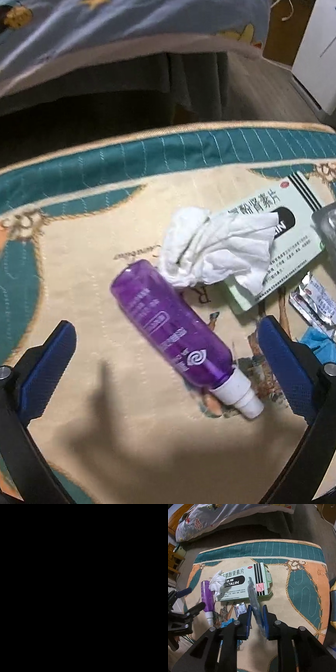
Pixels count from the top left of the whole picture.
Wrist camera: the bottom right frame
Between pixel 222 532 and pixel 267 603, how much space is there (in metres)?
0.930

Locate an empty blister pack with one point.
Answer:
(255, 599)

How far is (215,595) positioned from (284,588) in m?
0.155

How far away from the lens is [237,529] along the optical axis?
24.99 inches

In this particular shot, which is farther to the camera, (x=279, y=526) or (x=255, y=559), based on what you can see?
(x=279, y=526)

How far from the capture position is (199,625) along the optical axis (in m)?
0.203

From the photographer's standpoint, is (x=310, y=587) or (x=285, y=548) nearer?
(x=310, y=587)

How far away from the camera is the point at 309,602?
0.427ft

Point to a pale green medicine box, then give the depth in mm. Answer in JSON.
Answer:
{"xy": [242, 583], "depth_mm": 166}

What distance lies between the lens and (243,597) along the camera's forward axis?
15.9 centimetres

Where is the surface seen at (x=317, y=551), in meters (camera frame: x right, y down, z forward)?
(0.176, -0.100, 0.142)

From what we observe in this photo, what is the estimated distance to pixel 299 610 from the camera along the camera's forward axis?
135 millimetres

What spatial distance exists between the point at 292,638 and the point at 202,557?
38.0cm

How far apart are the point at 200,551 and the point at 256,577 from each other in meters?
0.975

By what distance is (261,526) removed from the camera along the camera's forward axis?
0.544m

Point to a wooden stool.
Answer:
(169, 560)

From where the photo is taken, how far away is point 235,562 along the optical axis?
21.5 centimetres

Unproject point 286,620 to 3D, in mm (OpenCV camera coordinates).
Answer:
(68, 64, 139)

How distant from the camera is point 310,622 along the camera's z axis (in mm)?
119
